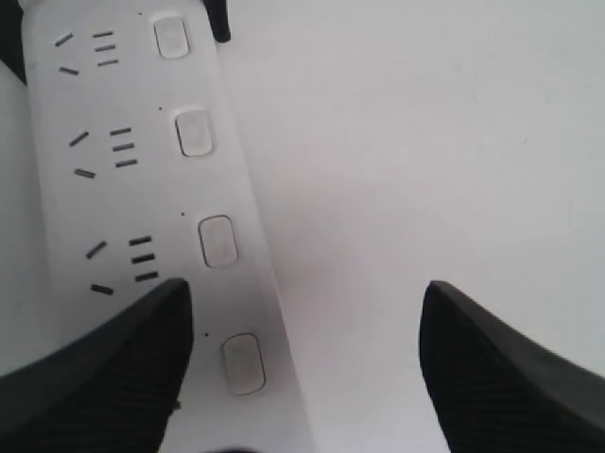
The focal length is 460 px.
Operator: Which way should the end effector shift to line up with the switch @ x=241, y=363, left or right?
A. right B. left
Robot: B. left
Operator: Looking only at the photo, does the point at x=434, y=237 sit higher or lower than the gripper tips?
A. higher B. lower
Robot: A. higher
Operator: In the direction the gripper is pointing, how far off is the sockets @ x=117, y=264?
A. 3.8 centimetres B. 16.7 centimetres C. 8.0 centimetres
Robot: A. 3.8 centimetres
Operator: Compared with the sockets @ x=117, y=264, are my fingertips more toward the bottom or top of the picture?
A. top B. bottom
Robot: B. bottom
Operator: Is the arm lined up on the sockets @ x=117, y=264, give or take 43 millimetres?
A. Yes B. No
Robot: B. No
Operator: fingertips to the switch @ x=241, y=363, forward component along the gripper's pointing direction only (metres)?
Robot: 0.020 metres
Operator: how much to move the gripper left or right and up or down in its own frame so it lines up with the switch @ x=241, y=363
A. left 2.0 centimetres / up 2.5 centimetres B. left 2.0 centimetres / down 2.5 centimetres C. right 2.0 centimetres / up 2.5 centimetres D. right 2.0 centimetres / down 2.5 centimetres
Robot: B. left 2.0 centimetres / down 2.5 centimetres
